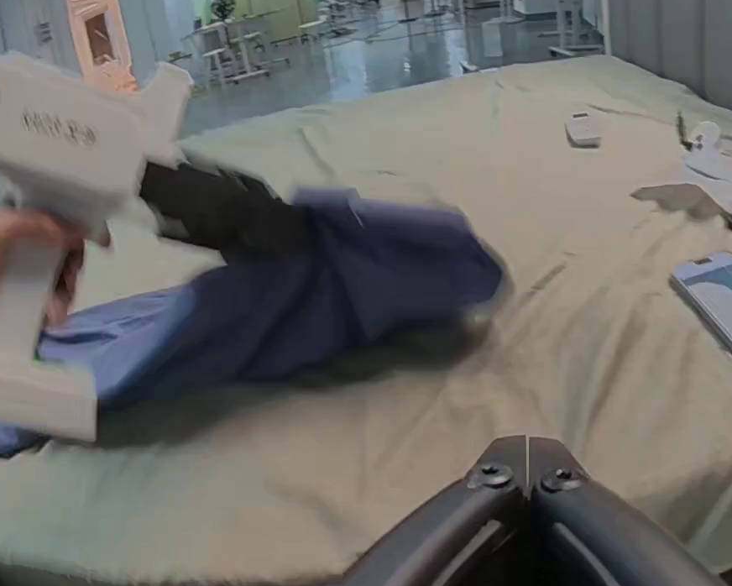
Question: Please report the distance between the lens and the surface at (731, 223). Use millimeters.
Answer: In this image, the depth of the surface at (731, 223) is roughly 385 mm.

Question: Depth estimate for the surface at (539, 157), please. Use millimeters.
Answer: Measured from the camera, the surface at (539, 157) is 619 mm away.

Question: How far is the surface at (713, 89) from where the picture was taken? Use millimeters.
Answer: From the look of it, the surface at (713, 89) is 618 mm from the camera.

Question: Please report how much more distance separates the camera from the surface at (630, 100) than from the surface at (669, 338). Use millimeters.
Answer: Along the optical axis, the surface at (630, 100) is offset behind the surface at (669, 338) by 411 mm.

